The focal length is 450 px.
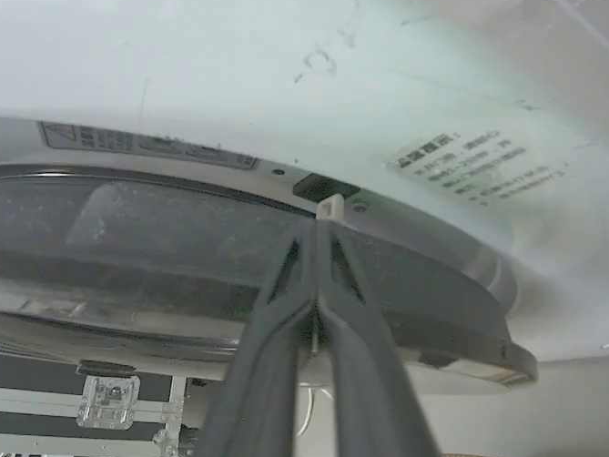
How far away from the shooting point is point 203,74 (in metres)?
0.09

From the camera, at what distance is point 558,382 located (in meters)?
0.54

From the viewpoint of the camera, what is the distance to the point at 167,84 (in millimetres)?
92

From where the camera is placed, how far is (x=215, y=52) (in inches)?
3.26

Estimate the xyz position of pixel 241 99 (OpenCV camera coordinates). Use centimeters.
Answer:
(-1.4, -2.8, 9.6)

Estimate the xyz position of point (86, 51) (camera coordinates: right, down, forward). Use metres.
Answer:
(-0.043, -0.035, 0.085)

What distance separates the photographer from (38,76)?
0.09 metres

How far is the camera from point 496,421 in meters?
0.59

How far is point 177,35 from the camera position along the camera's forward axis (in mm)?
80

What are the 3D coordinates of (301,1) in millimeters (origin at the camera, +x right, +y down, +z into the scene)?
(0, -37, 70)

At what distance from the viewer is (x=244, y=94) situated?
0.09 metres

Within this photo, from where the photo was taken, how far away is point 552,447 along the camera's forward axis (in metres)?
0.52
